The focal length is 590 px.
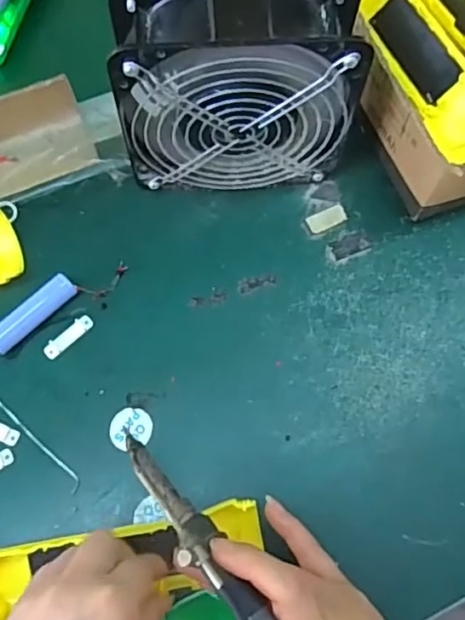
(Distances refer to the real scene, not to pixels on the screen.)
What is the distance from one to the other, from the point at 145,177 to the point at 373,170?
177mm

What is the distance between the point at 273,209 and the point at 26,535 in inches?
10.98

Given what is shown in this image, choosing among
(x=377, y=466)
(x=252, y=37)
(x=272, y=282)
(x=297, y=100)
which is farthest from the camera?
(x=272, y=282)

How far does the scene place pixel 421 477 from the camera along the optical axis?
392mm

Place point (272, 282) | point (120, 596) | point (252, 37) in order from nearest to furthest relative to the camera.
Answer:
point (120, 596)
point (252, 37)
point (272, 282)

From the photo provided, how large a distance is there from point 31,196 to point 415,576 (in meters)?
0.374

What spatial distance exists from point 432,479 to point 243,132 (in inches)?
10.14

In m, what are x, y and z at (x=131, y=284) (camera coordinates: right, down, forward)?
(-0.073, -0.019, 0.429)

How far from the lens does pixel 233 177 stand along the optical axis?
43.3cm

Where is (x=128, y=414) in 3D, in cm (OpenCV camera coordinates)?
(-7.0, 6.9, 40.1)

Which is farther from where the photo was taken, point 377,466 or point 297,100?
point 377,466

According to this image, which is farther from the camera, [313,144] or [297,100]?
[313,144]

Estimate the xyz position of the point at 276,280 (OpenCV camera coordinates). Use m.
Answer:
(0.032, -0.022, 0.432)

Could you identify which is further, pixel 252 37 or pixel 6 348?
pixel 6 348

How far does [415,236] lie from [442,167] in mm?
76

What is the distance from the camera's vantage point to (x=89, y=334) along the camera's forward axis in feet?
1.370

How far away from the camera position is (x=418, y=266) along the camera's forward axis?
43.9cm

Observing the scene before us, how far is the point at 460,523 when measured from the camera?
384 mm

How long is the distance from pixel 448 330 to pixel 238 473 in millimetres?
178

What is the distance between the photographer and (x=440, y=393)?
1.338 ft

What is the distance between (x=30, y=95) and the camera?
0.427 m

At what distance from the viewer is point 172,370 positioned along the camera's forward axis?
0.410 meters

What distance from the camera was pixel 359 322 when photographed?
424mm
